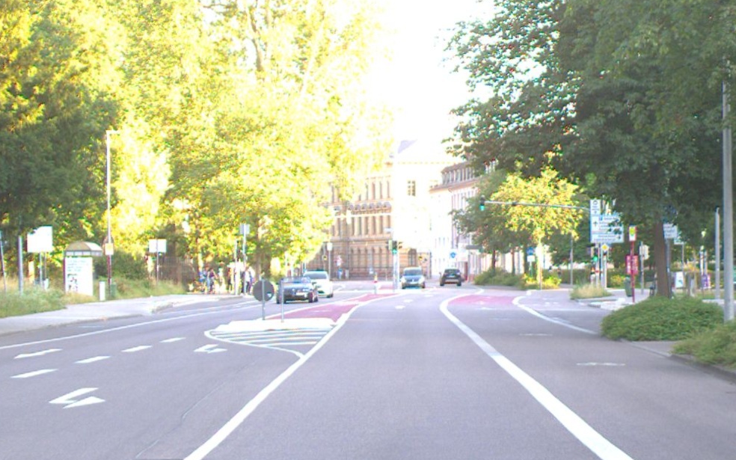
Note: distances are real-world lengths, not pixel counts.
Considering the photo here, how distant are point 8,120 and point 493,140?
1773 cm

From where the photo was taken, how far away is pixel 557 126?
5888cm

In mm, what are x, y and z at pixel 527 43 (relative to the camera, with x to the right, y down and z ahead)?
(3859, -4469, 61957)

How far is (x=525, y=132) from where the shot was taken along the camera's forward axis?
5831 cm

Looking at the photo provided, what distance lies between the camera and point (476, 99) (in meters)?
60.8

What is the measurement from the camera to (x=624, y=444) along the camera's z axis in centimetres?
2168

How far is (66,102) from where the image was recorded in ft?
240

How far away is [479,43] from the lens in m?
61.9

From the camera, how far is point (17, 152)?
234 feet

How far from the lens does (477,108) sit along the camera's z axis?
60.7 meters

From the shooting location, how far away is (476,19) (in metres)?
62.1

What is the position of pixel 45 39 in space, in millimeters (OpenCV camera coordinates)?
(-9225, -5406, 73669)

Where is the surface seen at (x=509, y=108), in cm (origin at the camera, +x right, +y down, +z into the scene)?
(326, -277, 5900)
